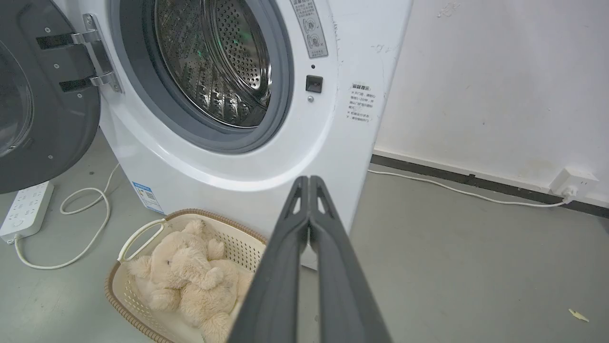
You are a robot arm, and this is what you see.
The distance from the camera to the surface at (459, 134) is 78.6 centimeters.
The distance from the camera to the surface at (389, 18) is 23.4 centimeters.
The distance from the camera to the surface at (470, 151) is 80.3 centimeters.
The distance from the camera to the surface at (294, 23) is 28.6 centimeters.
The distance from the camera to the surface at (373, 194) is 85.2 centimeters.
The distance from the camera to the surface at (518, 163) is 76.8 centimeters.
